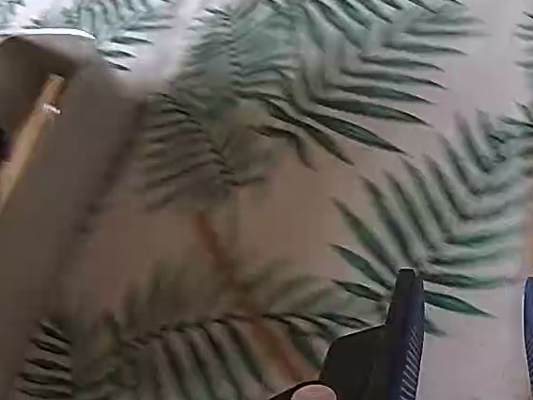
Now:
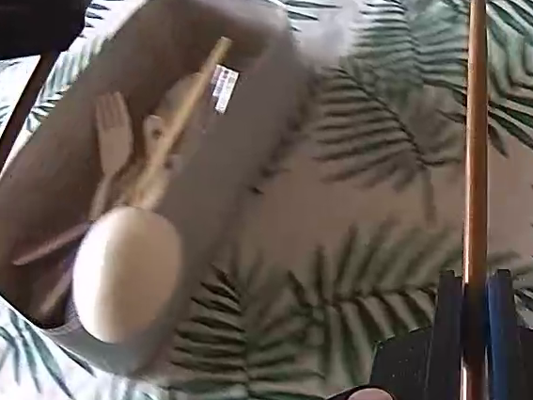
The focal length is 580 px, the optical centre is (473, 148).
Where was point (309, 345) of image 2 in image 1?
[123, 384]
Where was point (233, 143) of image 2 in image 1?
[56, 183]
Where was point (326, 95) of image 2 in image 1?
[151, 122]
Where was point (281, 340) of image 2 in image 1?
[101, 380]
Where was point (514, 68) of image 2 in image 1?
[329, 68]
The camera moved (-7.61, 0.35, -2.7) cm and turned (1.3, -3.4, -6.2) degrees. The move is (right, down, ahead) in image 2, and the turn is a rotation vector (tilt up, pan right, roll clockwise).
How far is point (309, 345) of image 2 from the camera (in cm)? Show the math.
Same point in image 1: (123, 384)
Lens distortion: too large to triangulate
Depth by eye ≈ 23.3 cm
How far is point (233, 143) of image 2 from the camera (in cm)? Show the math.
Same point in image 1: (56, 183)
Lens distortion: too large to triangulate
Depth by eye ≈ 26.2 cm
